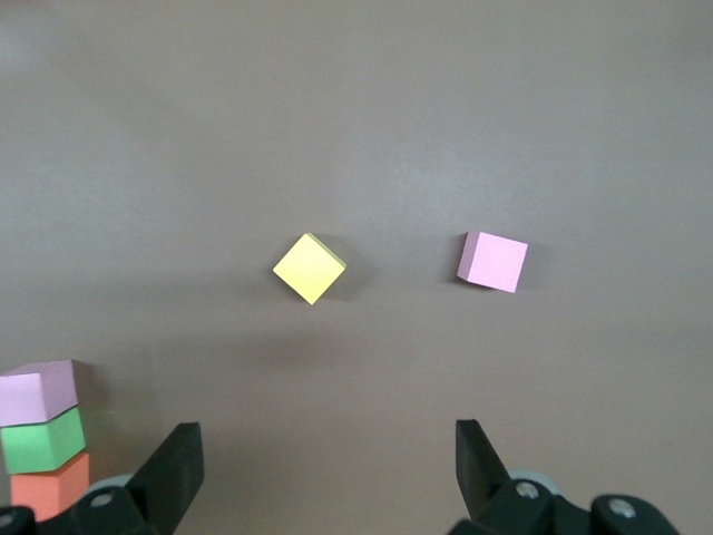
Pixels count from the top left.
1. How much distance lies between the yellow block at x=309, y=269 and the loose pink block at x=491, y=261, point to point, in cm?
The distance separating the yellow block at x=309, y=269 and the loose pink block at x=491, y=261 is roughly 21.6 centimeters.
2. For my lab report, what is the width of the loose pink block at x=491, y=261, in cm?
Measured across, the loose pink block at x=491, y=261 comes to 7.7 centimeters.
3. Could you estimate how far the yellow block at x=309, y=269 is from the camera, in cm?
The range from the camera to the yellow block at x=309, y=269 is 51.3 centimeters.
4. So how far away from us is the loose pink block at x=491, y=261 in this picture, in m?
The range from the camera to the loose pink block at x=491, y=261 is 0.507 meters.
